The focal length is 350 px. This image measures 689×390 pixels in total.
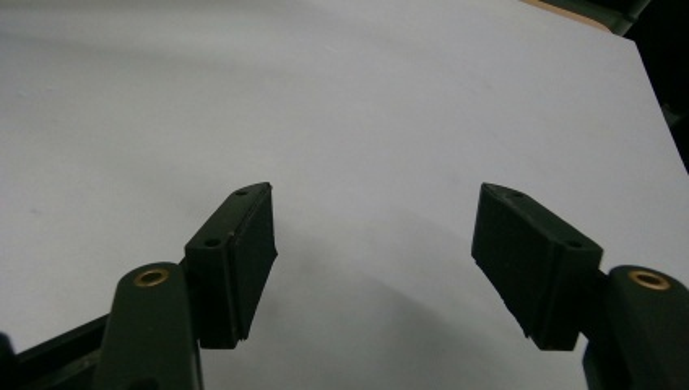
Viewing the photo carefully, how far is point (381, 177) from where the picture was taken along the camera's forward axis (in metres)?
0.149

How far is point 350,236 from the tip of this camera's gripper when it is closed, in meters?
0.019

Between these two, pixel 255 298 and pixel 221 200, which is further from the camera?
pixel 221 200

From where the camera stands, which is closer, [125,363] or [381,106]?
[125,363]

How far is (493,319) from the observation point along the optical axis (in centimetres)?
11.8

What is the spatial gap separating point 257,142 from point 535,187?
12.7cm

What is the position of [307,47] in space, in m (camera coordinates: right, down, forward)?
(-0.020, -0.083, 0.200)

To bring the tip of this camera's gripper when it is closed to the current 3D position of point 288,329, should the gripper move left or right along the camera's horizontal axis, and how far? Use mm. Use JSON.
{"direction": "left", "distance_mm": 25}

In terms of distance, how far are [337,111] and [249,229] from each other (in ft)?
0.351

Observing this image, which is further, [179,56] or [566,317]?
[179,56]

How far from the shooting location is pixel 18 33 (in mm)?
163

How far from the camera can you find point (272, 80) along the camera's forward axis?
0.577 feet

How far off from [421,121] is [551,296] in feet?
0.400

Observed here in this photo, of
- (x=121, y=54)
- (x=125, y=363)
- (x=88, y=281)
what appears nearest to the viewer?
(x=125, y=363)

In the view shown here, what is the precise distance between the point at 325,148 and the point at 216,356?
90 mm

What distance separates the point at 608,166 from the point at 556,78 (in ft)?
0.262

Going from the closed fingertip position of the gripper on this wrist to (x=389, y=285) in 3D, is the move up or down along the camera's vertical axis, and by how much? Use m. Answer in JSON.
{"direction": "down", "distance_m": 0.024}

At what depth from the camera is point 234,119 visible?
6.07 inches

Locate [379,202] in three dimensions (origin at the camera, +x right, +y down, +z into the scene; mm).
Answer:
(14, 3, 140)

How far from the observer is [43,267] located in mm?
102

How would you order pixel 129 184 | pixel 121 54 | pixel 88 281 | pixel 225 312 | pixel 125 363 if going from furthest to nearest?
pixel 121 54, pixel 129 184, pixel 88 281, pixel 225 312, pixel 125 363

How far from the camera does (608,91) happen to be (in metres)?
0.235

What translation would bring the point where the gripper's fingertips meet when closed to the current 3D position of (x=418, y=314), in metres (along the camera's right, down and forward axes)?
(0.015, 0.032, 0.002)

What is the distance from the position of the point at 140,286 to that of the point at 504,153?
0.165 meters

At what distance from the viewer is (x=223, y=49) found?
0.606 ft

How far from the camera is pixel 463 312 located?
4.65 inches

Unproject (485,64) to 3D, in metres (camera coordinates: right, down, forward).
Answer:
(0.091, -0.084, 0.227)
